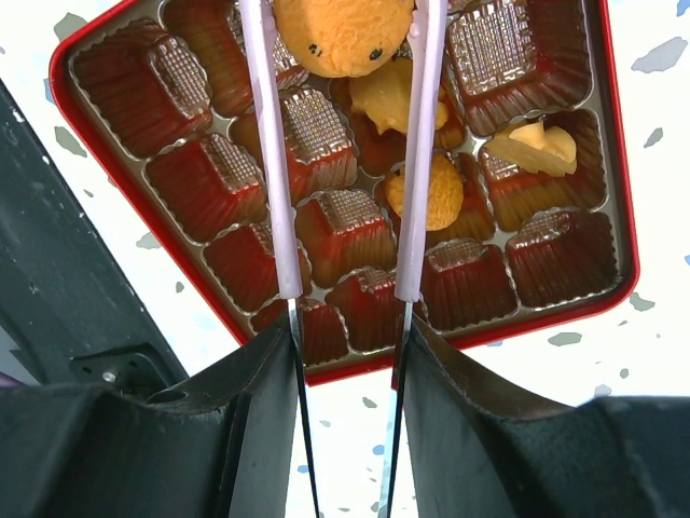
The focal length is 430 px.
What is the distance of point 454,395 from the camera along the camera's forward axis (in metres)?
0.077

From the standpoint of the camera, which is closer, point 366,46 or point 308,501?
point 366,46

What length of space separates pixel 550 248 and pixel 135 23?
20.8 centimetres

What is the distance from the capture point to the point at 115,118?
0.168m

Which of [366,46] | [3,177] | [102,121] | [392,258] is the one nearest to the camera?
[366,46]

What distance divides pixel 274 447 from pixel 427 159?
0.083 metres

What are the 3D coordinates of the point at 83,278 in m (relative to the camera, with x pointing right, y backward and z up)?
(-0.175, -0.272, -0.009)

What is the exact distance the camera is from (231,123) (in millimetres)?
159

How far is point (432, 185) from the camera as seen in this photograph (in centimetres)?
19.1

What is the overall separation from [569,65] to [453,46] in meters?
0.050

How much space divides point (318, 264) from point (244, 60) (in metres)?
0.096

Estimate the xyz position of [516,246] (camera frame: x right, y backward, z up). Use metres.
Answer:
(0.088, -0.228, 0.010)

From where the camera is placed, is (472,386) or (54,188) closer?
(472,386)

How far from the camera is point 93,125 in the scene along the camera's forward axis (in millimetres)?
163

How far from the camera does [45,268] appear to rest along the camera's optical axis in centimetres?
26.8

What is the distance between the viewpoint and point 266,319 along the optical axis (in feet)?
0.725

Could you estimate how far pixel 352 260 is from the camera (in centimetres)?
21.1

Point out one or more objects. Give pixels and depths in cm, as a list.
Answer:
- round cookie [344,31]: 13.0 cm
